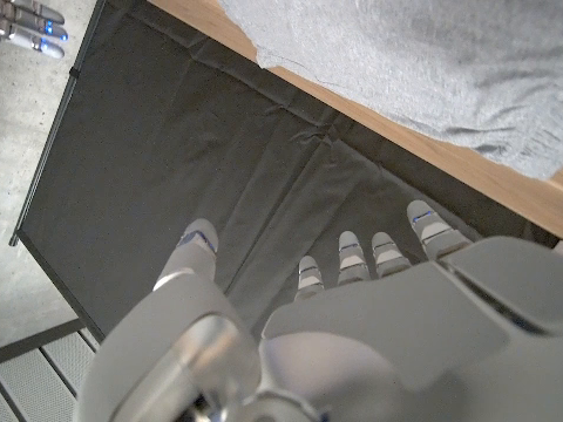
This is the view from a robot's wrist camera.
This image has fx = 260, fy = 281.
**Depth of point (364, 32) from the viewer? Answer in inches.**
Looks like 10.0 in.

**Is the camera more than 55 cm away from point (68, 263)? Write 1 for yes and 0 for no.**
1

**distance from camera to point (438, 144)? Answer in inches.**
Close to 15.6 in.

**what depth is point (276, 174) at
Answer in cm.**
The depth is 57.2 cm.

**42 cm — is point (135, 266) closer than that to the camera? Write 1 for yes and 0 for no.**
0

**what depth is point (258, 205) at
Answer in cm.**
About 58.0 cm.

